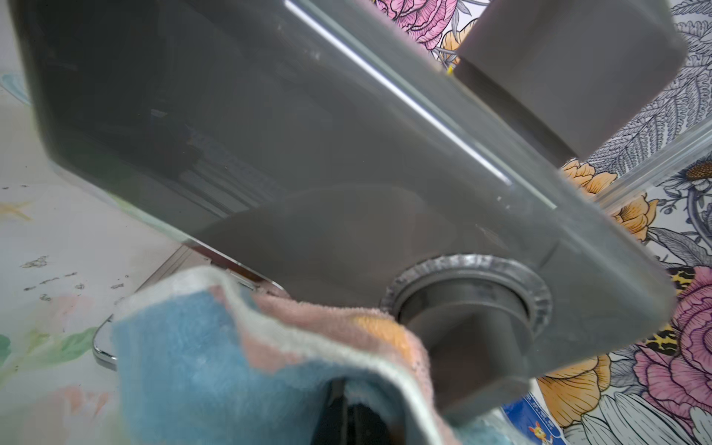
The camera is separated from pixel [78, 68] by 6.9 cm.
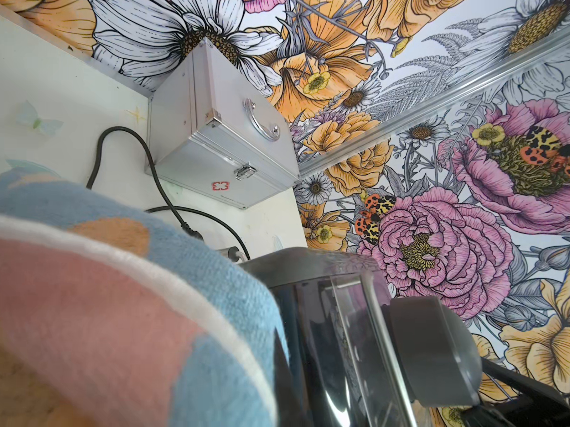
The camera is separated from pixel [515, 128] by 67.6 cm.
